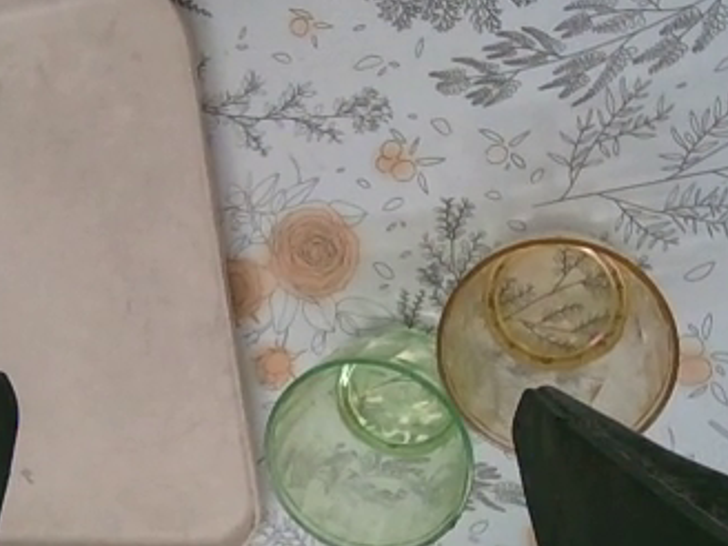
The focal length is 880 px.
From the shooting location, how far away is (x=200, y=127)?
364 mm

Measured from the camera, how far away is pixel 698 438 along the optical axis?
0.355 meters

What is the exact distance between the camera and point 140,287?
1.276 feet

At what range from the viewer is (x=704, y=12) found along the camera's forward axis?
324 millimetres

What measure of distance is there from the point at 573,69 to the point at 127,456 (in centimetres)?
26.1

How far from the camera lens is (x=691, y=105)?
0.331 metres

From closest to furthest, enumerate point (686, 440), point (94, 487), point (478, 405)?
point (478, 405) < point (686, 440) < point (94, 487)

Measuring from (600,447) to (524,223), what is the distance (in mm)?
243

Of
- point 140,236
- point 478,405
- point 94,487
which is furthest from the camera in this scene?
point 94,487

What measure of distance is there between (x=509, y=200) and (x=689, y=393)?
102mm

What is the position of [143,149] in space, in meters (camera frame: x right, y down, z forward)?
(-0.097, -0.054, 0.375)

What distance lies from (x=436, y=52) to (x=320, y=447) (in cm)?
16.2

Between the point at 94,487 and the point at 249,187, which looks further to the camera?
the point at 94,487

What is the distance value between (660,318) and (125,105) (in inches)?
9.18

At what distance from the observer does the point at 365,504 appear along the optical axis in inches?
13.26

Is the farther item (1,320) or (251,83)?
(1,320)

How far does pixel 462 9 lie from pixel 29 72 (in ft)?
0.626

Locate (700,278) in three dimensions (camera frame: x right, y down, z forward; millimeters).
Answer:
(126, 2, 343)

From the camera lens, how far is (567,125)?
34.1 cm

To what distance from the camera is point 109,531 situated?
42.0cm

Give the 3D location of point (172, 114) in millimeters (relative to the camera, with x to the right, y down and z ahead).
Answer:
(-83, -68, 369)

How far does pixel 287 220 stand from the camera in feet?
1.219

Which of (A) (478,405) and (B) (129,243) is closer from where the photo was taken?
(A) (478,405)
